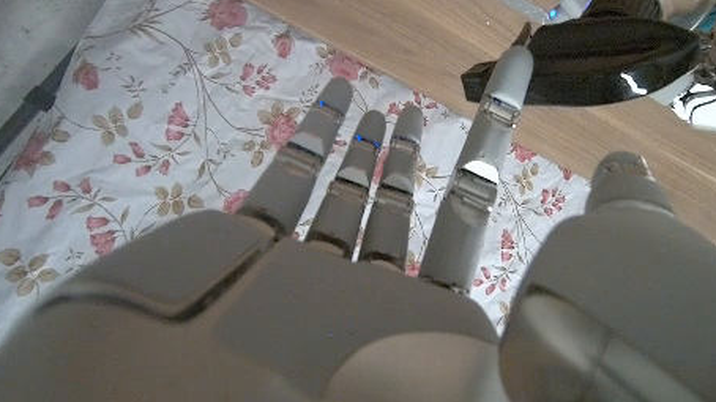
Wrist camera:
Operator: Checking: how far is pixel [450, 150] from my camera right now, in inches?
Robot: 25 inches
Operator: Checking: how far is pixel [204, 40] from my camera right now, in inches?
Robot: 23 inches
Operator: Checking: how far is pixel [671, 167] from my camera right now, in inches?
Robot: 20 inches
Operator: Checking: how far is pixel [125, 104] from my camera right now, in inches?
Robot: 22 inches
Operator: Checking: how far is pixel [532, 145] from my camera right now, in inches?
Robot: 24 inches
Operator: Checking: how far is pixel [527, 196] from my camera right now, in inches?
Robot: 25 inches
